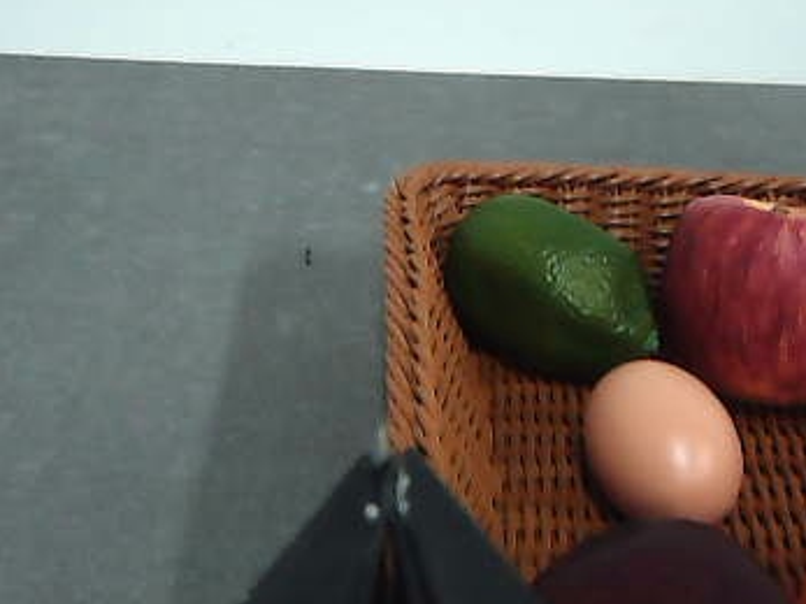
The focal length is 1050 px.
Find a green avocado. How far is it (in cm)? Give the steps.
Location: (549, 284)
Opposite edges: (451, 242), (656, 345)
Size in pixels = sqrt((656 - 451)^2 + (345 - 242)^2) = 229 px
True size ≈ 8.1 cm
Distance = focal length * true size / size in pixels = 1050 * 8.1 / 229 = 37.1 cm
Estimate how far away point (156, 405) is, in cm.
38.1
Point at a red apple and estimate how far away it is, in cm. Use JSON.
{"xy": [769, 293], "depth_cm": 34.3}
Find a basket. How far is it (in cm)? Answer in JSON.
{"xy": [440, 349], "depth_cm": 32.7}
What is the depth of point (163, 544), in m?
0.319
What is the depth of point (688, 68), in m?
0.754
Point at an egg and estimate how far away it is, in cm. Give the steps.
Location: (665, 437)
Opposite edges: (584, 441), (739, 441)
Size in pixels = 739 - 584 = 155 px
True size ≈ 4.4 cm
Distance = focal length * true size / size in pixels = 1050 * 4.4 / 155 = 29.8 cm
